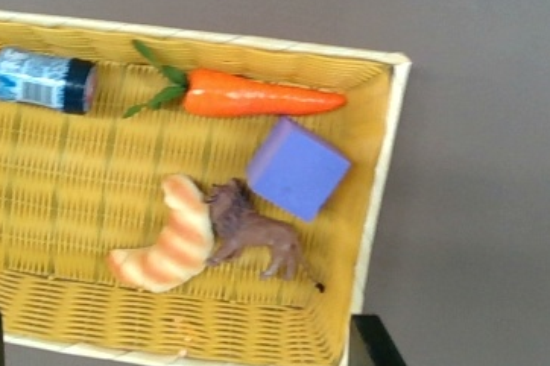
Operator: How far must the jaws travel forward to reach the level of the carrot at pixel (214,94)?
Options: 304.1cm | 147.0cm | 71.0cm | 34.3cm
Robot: 34.3cm
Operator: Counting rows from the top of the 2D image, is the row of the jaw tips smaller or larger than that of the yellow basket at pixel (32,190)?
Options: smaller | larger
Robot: larger
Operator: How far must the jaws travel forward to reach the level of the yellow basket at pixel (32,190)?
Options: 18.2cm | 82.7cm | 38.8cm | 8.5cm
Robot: 38.8cm
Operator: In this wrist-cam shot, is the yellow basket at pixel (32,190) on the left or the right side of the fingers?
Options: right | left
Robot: left
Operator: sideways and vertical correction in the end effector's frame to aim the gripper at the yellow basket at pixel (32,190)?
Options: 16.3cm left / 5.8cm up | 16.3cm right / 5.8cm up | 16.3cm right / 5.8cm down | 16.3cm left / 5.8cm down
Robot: 16.3cm left / 5.8cm down
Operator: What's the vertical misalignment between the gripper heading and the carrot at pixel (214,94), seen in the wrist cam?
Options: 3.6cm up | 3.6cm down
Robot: 3.6cm up
